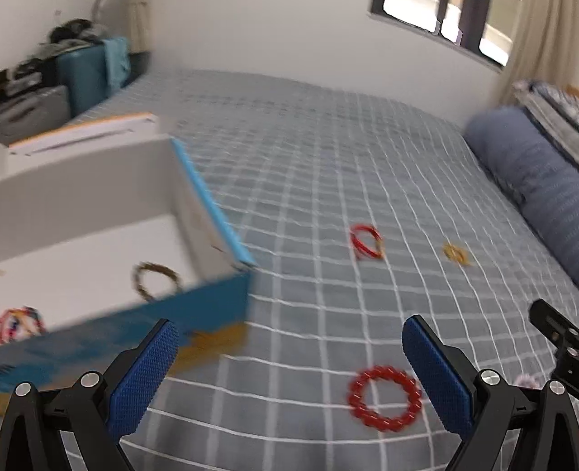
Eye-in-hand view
the surface at x=459, y=171 vs the surface at x=429, y=294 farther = The surface at x=459, y=171.
the surface at x=105, y=176 distance from viewpoint = 28.1 cm.
proximity winner the surface at x=278, y=307 vs the surface at x=183, y=466 = The surface at x=183, y=466.
the surface at x=458, y=252 compared to the surface at x=262, y=80, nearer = The surface at x=458, y=252.
